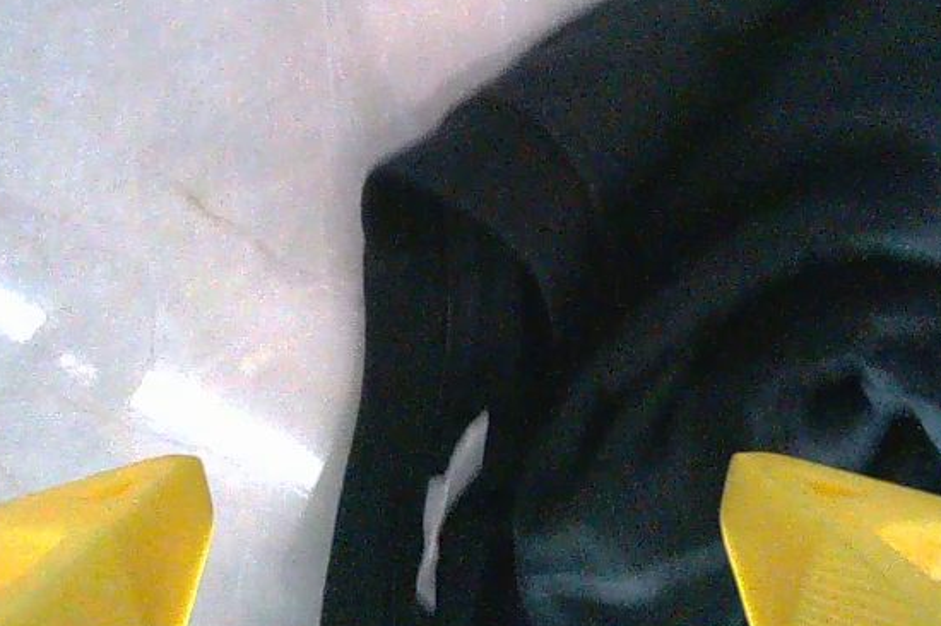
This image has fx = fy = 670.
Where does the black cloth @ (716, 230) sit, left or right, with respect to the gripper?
Right.
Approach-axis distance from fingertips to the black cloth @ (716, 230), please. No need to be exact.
Approximately 6 centimetres.
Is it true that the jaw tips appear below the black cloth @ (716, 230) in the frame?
Yes.
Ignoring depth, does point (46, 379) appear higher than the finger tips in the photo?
Yes.
